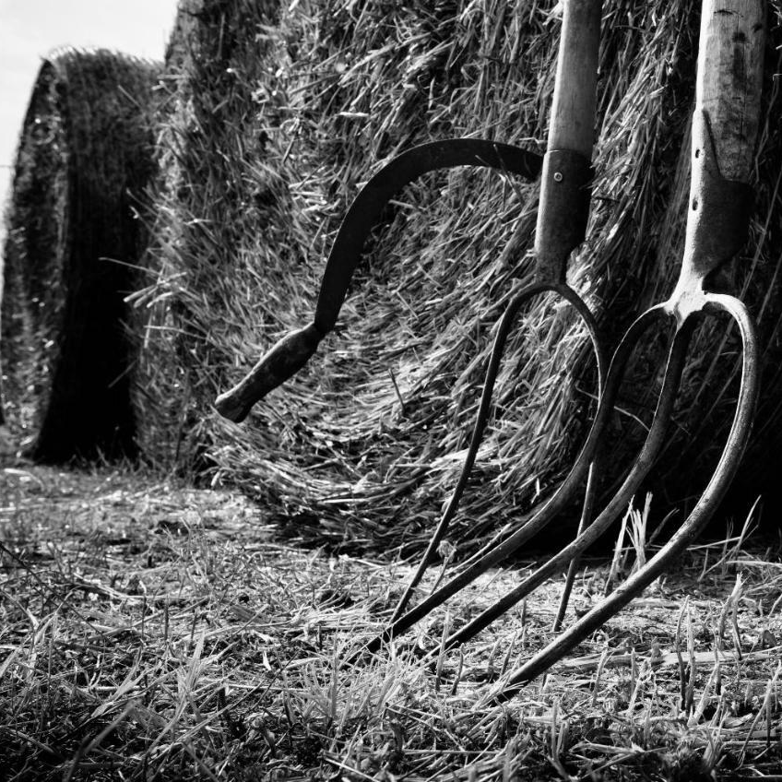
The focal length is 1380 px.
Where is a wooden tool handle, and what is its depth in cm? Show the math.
Pixel: (268, 373)
Endpoints: (221, 415), (317, 328)
Size in the image = sqrt((317 - 221)^2 + (415 - 328)^2) = 130 px
True size ≈ 11.0 cm
Distance from the camera = focal length * true size / size in the image = 1380 * 11.0 / 130 = 116.8 cm
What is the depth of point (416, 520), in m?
1.32
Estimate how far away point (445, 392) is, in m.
1.31
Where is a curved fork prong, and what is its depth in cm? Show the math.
Pixel: (684, 528)
Endpoints: (493, 702), (755, 340)
Size in the image = sqrt((755 - 493)^2 + (702 - 340)^2) = 447 px
True size ≈ 28.7 cm
Distance from the camera = focal length * true size / size in the image = 1380 * 28.7 / 447 = 88.6 cm
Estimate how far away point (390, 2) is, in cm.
137.8
